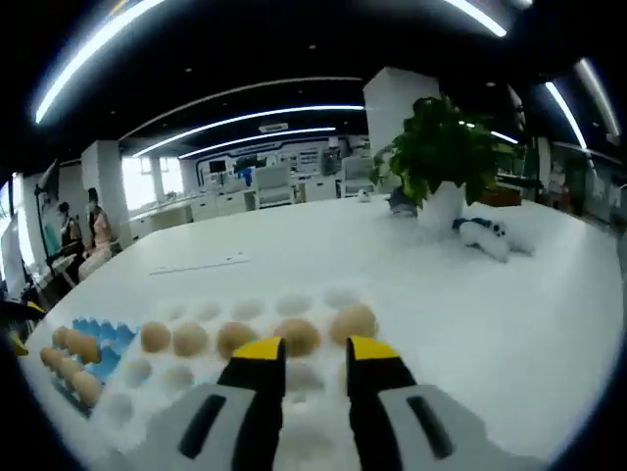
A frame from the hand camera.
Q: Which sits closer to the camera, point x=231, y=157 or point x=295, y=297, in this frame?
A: Point x=295, y=297
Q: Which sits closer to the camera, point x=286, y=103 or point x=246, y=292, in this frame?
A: Point x=246, y=292
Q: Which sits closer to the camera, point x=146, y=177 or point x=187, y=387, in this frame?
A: Point x=187, y=387
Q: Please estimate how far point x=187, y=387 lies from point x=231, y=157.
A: 6466 mm
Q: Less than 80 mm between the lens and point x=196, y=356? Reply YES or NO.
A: NO
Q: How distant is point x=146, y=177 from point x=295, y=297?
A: 6423 mm
